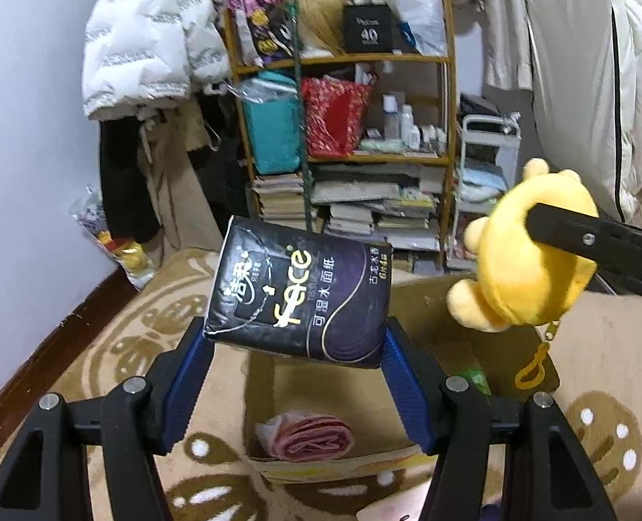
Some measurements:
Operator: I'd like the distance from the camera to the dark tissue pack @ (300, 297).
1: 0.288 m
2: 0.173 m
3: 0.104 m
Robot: 3
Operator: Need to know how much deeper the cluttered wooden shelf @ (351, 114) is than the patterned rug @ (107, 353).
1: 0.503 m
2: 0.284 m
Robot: 1
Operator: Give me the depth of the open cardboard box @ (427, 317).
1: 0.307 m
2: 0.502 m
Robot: 1
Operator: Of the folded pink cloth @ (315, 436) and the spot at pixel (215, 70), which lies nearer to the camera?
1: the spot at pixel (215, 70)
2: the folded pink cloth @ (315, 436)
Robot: 2
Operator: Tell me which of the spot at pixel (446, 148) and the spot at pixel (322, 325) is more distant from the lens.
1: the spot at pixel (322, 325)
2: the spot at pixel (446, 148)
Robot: 2
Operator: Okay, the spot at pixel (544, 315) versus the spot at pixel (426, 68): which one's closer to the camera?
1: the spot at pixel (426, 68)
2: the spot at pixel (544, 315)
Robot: 2
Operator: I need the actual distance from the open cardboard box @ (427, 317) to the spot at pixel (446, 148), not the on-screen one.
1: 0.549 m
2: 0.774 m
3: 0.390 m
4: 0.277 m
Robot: 2
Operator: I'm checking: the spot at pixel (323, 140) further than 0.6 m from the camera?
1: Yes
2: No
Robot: 1
